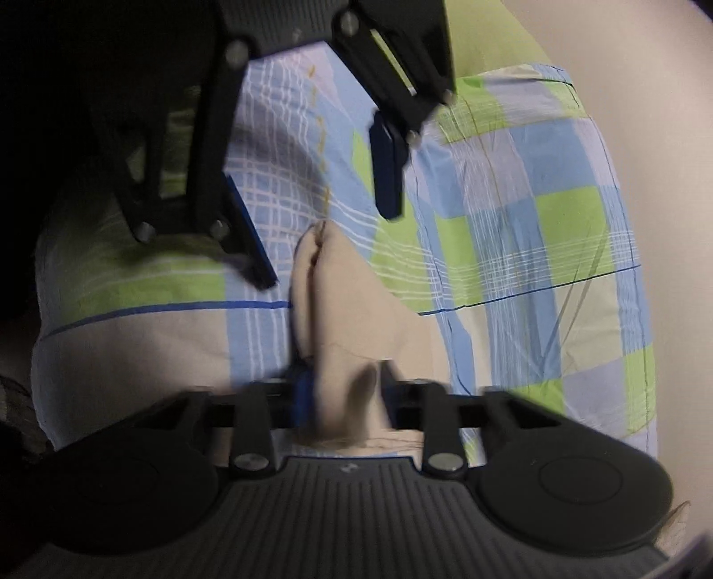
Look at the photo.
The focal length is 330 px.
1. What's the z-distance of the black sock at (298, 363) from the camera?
Can't see any black sock
